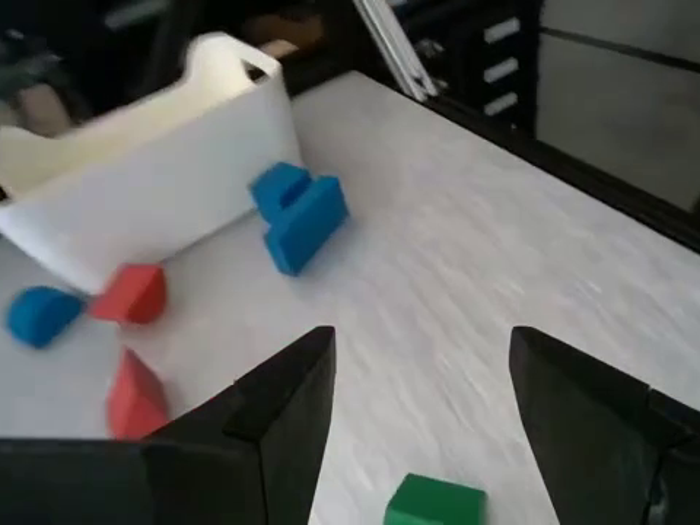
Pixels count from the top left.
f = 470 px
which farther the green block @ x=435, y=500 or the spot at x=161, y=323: spot at x=161, y=323
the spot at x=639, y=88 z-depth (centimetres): 174
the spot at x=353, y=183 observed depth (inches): 13
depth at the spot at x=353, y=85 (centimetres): 45
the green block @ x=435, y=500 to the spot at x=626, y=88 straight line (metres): 2.04
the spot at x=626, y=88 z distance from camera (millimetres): 1756
